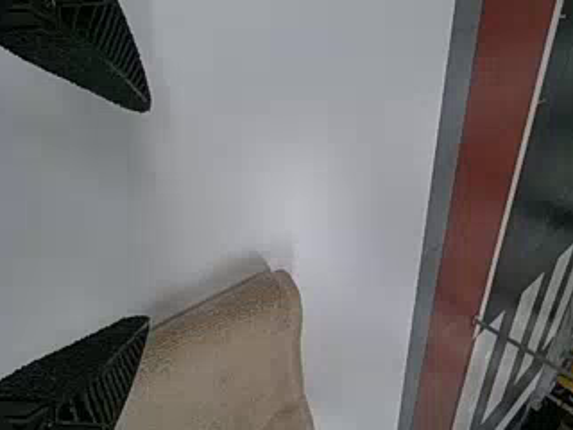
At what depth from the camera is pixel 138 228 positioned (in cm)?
23.7

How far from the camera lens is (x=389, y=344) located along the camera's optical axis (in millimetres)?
497

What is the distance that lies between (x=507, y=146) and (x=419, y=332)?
1.332m

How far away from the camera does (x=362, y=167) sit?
0.341 m

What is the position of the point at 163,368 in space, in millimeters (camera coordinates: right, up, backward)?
(-80, -100, -257)

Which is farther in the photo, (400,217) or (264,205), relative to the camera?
(400,217)

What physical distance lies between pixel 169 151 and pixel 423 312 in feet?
8.187

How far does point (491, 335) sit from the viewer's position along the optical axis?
3.579 metres

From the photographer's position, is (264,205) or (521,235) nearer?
(264,205)

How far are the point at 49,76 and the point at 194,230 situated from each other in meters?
0.118

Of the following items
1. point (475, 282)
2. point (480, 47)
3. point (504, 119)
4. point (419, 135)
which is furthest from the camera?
point (475, 282)

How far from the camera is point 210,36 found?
221mm

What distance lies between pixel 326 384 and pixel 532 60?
8.230 feet

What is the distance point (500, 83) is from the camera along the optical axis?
205.2 centimetres

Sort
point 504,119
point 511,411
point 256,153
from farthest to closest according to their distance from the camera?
point 511,411 → point 504,119 → point 256,153

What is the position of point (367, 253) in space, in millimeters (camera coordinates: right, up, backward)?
(84, -39, -393)

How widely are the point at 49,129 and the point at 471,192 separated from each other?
7.970 ft

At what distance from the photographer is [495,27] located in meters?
1.835

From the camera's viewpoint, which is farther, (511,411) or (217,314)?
(511,411)

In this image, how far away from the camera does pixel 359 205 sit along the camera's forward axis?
356 mm

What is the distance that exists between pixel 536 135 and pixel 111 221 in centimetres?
305.4

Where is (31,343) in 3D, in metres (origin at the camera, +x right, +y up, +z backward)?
(-0.142, -0.072, -0.222)

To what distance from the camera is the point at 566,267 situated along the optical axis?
4685mm
